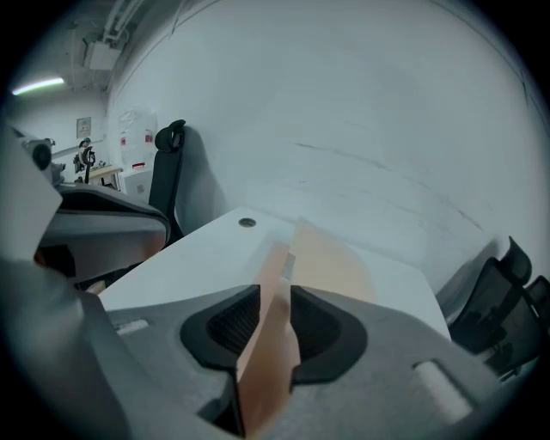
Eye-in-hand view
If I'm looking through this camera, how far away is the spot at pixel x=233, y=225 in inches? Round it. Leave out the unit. 18
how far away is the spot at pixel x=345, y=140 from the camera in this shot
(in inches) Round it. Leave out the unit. 14
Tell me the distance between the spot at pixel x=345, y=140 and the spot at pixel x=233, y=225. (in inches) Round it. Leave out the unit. 19
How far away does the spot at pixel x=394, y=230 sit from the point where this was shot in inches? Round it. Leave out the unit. 16
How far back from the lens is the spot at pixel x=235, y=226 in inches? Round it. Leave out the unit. 18
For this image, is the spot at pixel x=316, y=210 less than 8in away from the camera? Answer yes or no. no
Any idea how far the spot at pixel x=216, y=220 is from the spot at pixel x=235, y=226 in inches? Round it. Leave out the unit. 3
